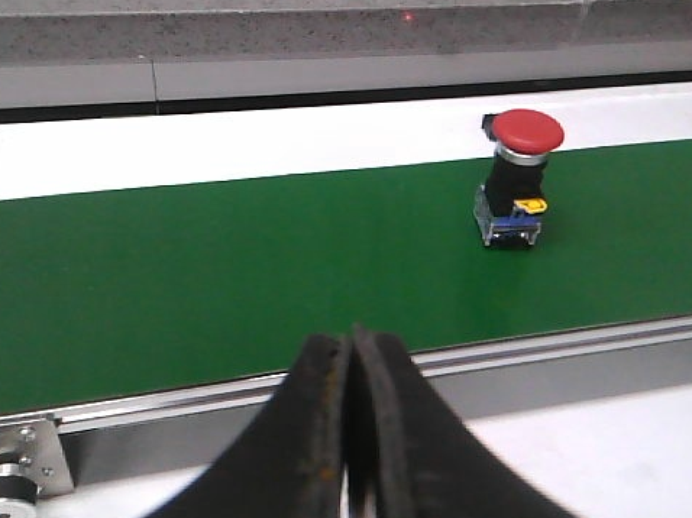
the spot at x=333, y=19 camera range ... 57 cm
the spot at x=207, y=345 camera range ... 35 cm
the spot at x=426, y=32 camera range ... 59 cm
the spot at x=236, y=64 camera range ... 59 cm
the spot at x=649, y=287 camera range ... 40 cm
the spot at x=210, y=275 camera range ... 39 cm
